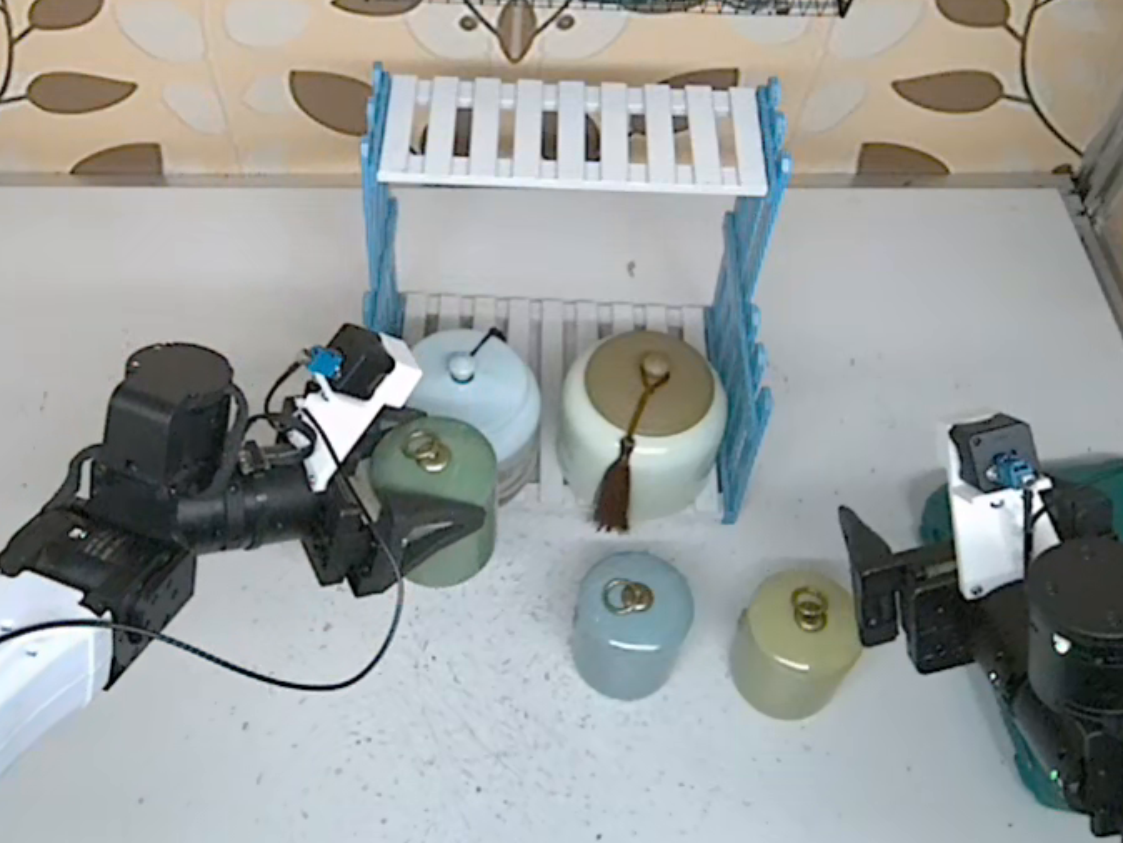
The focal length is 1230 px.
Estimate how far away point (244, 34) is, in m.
1.124
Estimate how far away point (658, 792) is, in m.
0.859
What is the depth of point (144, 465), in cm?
62.8
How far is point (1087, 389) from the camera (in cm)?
107.1
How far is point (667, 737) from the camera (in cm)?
88.2
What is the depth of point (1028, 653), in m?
0.542
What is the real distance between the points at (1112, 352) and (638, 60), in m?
0.502
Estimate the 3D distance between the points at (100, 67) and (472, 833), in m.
0.743
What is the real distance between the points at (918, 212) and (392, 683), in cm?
70.1
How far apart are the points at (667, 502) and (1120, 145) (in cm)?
62.7
